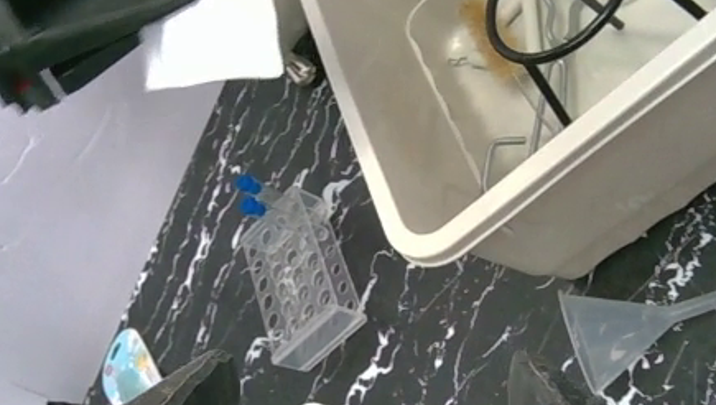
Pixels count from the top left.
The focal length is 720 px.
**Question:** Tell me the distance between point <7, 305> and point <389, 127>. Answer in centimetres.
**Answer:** About 57.8 cm.

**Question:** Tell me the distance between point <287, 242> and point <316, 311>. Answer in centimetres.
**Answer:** About 7.7 cm.

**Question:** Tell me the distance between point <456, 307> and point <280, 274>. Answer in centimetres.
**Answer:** About 16.3 cm.

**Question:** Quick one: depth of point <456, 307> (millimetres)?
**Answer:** About 490 mm.

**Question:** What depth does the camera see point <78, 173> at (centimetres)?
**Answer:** About 80.6 cm.

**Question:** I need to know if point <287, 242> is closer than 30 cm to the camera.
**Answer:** No.

